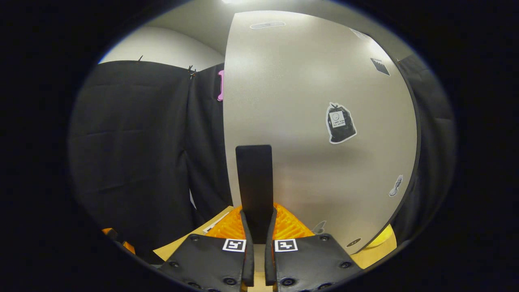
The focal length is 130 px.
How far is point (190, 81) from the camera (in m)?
0.859
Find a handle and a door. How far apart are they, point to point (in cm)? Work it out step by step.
Handle: pixel (254, 178), depth ≈ 11.8 cm
Door: pixel (316, 142), depth ≈ 14.6 cm
Offset in the image plane ≈ 8.4 cm
Depth offset = 14.6 - 11.8 = 2.8 cm
Total distance = √(offset in the image plane² + depth offset²) = √(8.4² + 2.8²) = 8.9 cm
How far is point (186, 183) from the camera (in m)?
0.880
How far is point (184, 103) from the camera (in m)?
0.855
